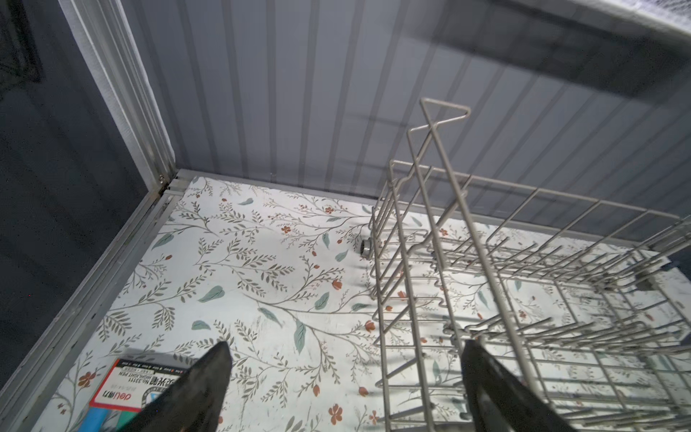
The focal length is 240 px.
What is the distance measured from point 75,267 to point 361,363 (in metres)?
0.415

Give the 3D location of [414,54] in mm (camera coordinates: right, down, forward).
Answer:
(101, -220, 354)

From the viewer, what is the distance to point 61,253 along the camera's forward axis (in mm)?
317

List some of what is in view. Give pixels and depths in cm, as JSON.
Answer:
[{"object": "pen box", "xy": [138, 385], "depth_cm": 24.4}]

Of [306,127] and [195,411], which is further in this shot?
[306,127]

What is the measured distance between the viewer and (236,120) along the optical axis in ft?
1.393

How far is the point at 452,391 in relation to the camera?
1.028 ft

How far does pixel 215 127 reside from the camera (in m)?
0.436

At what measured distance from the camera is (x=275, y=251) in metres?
0.392

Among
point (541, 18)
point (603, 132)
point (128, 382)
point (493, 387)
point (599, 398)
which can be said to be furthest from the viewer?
point (603, 132)

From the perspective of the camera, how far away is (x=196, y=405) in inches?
2.91

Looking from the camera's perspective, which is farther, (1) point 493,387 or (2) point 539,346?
(2) point 539,346

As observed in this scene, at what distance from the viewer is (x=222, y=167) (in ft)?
1.618

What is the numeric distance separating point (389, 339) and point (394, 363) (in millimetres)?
28

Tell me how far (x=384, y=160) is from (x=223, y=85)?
30.2 cm

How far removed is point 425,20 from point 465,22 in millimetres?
55

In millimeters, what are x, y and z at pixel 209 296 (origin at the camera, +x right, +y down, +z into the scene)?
(-184, 102, 328)

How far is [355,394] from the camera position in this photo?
0.291 meters
